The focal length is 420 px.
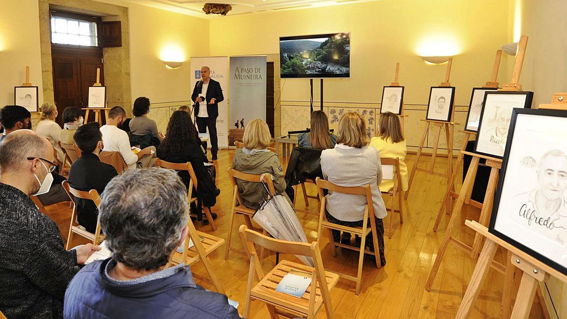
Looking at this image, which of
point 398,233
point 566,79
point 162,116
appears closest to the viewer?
point 566,79

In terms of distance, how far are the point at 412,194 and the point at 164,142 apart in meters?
3.29

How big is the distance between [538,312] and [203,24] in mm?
9779

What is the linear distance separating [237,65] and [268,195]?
5.93 metres

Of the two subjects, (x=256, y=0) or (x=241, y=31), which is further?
(x=241, y=31)

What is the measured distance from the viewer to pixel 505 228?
168cm

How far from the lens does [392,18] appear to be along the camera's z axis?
28.1 ft

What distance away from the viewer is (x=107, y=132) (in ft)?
14.6

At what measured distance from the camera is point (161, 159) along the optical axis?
14.2 ft

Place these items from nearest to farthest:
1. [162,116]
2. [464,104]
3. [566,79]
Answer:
[566,79] < [464,104] < [162,116]

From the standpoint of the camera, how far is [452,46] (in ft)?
26.5

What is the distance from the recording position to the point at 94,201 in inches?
112

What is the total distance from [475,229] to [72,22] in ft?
28.4

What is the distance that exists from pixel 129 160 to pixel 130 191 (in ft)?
12.0

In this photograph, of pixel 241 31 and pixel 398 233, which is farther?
pixel 241 31

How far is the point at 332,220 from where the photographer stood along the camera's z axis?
3.43 metres

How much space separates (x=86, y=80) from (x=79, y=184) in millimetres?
6121

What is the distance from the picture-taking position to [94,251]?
2019mm

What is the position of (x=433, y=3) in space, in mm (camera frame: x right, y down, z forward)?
(2882, -3002, 8098)

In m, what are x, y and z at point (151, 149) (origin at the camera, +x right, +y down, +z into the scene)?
(-1.54, -0.11, 4.90)

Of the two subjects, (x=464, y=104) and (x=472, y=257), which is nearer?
(x=472, y=257)

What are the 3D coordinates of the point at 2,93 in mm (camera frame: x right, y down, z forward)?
(-4511, -1061, 6757)

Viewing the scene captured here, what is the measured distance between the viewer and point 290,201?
154 inches
